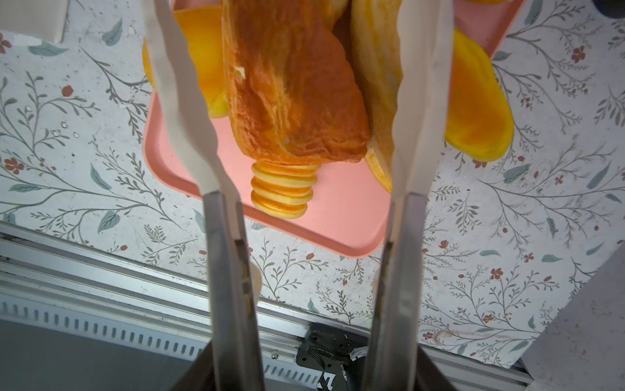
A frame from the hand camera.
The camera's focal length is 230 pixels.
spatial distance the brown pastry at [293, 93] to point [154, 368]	15.8 in
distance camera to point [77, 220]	9.8 in
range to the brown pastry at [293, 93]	5.4 in
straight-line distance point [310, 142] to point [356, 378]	12.3 in
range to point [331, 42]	5.5 in
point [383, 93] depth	6.7 in
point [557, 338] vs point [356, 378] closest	point [356, 378]
